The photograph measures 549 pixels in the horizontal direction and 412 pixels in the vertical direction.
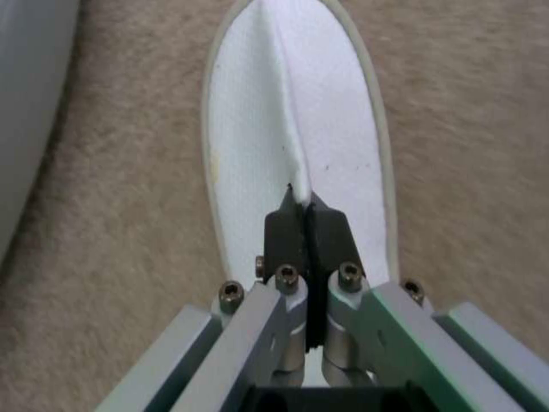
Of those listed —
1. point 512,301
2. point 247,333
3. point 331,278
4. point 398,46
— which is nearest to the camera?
point 247,333

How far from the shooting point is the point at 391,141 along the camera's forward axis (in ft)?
0.593

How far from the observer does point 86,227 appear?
0.197 m

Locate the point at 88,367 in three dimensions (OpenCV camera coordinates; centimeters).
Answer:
(-12.2, 7.8, 17.8)

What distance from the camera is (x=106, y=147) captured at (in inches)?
8.17

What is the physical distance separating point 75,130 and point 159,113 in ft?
0.227

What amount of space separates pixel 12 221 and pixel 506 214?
30.6 centimetres

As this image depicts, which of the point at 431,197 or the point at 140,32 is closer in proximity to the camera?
the point at 431,197

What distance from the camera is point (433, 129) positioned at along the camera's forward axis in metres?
0.179

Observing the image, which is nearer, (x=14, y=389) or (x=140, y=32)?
(x=14, y=389)

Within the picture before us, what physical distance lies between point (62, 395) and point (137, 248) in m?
0.082

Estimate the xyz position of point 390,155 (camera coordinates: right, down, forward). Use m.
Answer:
(0.073, -0.025, 0.177)

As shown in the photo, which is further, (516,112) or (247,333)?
(516,112)

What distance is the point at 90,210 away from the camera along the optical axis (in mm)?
199

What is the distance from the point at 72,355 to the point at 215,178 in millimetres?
128

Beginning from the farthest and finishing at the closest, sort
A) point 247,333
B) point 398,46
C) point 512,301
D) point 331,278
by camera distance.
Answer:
1. point 398,46
2. point 512,301
3. point 331,278
4. point 247,333

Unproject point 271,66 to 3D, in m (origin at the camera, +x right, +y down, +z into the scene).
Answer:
(-0.002, -0.065, 0.170)

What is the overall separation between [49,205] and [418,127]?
0.266 metres

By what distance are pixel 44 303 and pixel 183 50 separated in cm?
16.9

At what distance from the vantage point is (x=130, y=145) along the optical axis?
0.205 m

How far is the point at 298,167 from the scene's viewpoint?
142 millimetres

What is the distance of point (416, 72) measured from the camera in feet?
0.615

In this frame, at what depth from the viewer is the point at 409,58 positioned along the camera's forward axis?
7.48 inches
